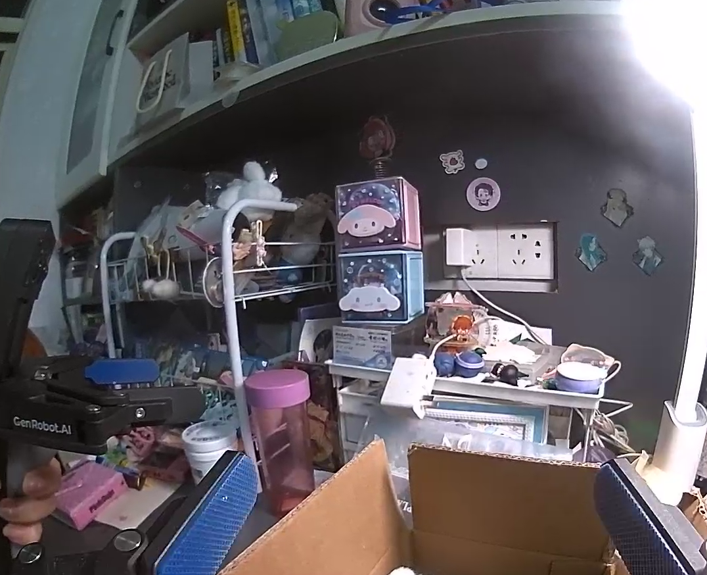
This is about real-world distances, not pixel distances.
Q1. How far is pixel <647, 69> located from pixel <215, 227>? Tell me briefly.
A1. About 53.6 cm, straight-line.

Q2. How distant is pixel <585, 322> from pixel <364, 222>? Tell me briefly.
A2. roughly 32.6 cm

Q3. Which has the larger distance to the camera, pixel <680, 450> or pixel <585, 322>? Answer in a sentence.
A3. I'd go with pixel <585, 322>.

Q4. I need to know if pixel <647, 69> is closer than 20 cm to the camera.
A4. No.

